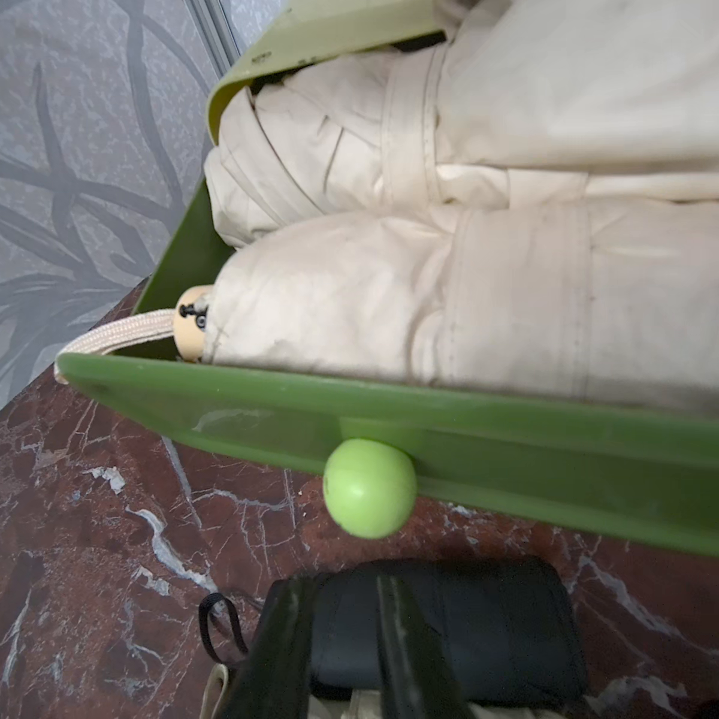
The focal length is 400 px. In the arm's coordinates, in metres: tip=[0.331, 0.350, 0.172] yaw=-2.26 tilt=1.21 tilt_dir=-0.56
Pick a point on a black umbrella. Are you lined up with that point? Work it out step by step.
Black umbrella: pixel (482, 628)
Where the gripper would land if it went straight down: (437, 677)
Offset right in the image ≈ 0.027 m
Offset up in the image ≈ 0.011 m
Image right, in the arm's axes = (cos(yaw), sin(yaw)) = (cos(-2.26), sin(-2.26)) = (-0.636, -0.772)
Image up, in the arm's axes = (-sin(yaw), cos(yaw)) = (0.772, -0.636)
Move = offset right * image right + offset up * image up = 0.027 * (-0.636, -0.772) + 0.011 * (0.772, -0.636) = (-0.009, -0.028) m
Goal = tip + move = (0.331, 0.350) + (-0.009, -0.028) = (0.322, 0.322) m
Distance to move = sqrt((-0.009)^2 + (-0.028)^2) = 0.029 m
Lined up (within 0.02 m)? 0.029 >= 0.02, so no
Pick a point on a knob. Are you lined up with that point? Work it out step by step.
Knob: pixel (369, 486)
Where the gripper would land if it went straight down: (437, 677)
Offset right in the image ≈ 0.010 m, ignoring height (the point only appears left of the landing spot because of the viewpoint)
Offset up in the image ≈ 0.016 m
Image right, in the arm's axes = (cos(yaw), sin(yaw)) = (cos(-2.26), sin(-2.26)) = (-0.636, -0.772)
Image up, in the arm's axes = (-sin(yaw), cos(yaw)) = (0.772, -0.636)
Move = offset right * image right + offset up * image up = 0.010 * (-0.636, -0.772) + 0.016 * (0.772, -0.636) = (0.006, -0.018) m
Goal = tip + move = (0.331, 0.350) + (0.006, -0.018) = (0.337, 0.332) m
Distance to move = sqrt(0.006^2 + (-0.018)^2) = 0.019 m
Lined up (within 0.02 m)? 0.019 < 0.02, so yes
